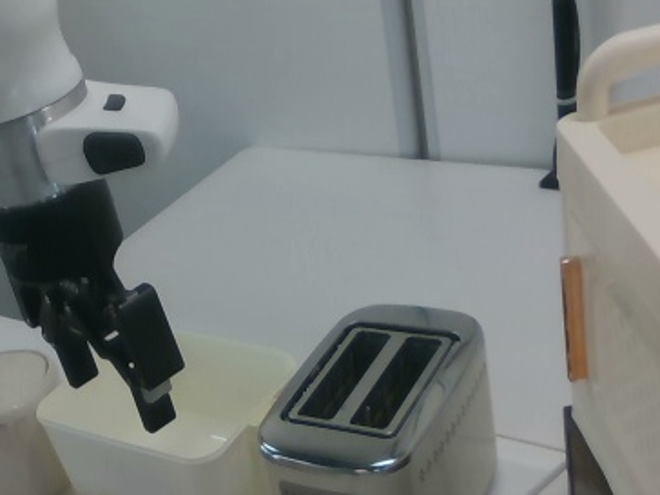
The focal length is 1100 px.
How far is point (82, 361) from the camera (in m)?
0.755
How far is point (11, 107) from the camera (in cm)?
57.8
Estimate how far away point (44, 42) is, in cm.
58.1
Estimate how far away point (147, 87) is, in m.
0.632
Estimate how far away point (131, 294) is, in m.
0.632
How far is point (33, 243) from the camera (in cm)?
62.7
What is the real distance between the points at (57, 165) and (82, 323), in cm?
10.7
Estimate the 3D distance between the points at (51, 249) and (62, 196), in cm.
3.6
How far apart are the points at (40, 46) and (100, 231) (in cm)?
11.1
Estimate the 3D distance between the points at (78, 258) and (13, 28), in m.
0.135
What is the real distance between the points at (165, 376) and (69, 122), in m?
0.158
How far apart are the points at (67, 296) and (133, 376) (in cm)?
6.5
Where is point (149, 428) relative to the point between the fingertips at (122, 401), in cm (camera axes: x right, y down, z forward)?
2.1, 1.5, -4.3
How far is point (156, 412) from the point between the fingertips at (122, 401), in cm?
6.0
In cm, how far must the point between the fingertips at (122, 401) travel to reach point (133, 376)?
7.3
